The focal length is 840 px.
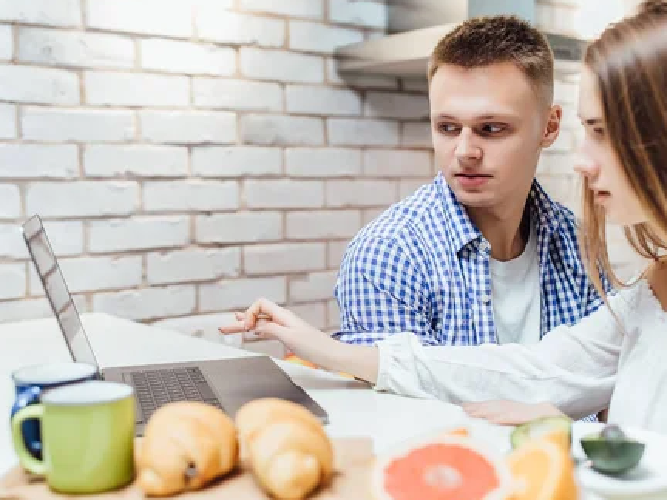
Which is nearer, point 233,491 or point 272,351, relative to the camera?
point 233,491

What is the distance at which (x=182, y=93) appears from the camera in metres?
2.31

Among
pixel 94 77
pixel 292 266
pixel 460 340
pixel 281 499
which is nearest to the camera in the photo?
pixel 281 499

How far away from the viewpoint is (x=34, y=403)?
2.91 ft

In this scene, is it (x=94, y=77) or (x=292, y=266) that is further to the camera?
(x=292, y=266)

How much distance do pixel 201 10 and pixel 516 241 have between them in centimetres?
108

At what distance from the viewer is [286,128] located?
8.25 ft

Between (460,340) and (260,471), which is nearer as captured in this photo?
(260,471)

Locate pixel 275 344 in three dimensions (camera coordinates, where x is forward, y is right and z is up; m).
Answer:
(2.58, -0.18, -0.29)

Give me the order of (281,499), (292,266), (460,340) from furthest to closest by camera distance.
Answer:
(292,266), (460,340), (281,499)

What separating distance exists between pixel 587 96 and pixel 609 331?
1.33ft

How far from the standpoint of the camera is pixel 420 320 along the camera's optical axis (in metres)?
1.71

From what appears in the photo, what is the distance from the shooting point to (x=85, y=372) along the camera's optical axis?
36.2 inches

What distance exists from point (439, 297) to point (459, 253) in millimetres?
106

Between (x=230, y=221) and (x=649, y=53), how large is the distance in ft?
5.09

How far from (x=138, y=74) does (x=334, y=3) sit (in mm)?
697

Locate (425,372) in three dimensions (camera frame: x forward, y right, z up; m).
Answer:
(1.31, 0.14, -0.19)

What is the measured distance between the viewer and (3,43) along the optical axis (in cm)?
200

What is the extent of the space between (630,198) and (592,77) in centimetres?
16

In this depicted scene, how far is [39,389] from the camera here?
0.89 m

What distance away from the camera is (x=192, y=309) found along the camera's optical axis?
2.37 m

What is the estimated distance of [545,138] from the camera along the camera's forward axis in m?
1.91

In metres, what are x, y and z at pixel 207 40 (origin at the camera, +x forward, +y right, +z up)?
(2.34, -0.35, 0.58)
